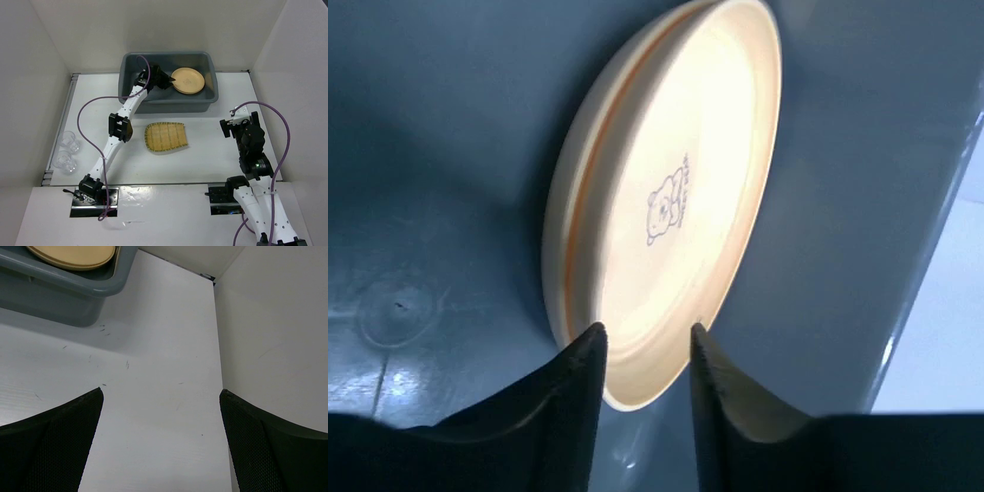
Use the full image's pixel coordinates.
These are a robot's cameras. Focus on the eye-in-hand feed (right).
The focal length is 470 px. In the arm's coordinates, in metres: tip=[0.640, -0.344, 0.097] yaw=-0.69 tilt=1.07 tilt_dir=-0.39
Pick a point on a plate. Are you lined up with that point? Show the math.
Plate: at (676, 213)
Where the gripper would land, going straight down: (575, 300)
Error right in the image ≈ 0.110 m
Error up in the image ≈ -0.021 m (measured in the arm's xy plane; from this camera angle, the point appears above the landing spot)
Image right, in the arm's axes = (cos(yaw), sin(yaw)) = (cos(-0.69), sin(-0.69)) = (0.771, -0.637)
Image up, in the arm's axes = (-sin(yaw), cos(yaw)) = (0.637, 0.771)
Move = error right * image right + error up * image up = 0.110 * (0.771, -0.637) + (-0.021) * (0.637, 0.771) = (0.071, -0.086) m
Goal = tip + move = (0.640, -0.344) + (0.071, -0.086) = (0.711, -0.430) m
Distance to move = sqrt(0.071^2 + (-0.086)^2) = 0.112 m
Lined up (within 0.02 m)? 0.112 >= 0.02, so no
